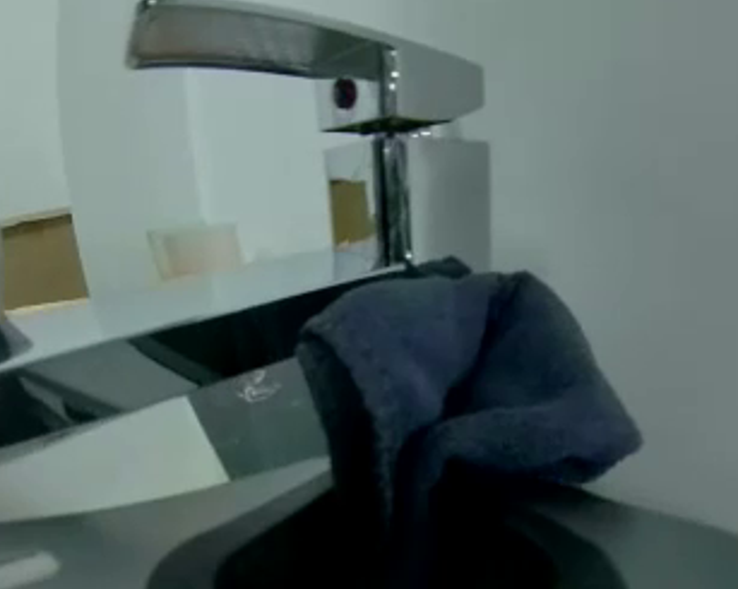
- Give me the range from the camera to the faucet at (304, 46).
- Roughly 7.5cm.
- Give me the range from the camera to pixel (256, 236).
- Roughly 39.9cm.
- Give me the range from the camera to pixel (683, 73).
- Roughly 8.3cm.
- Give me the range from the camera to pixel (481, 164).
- Roughly 10.8cm.
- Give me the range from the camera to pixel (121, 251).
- Roughly 50.1cm.
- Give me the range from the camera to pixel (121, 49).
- Roughly 42.5cm.
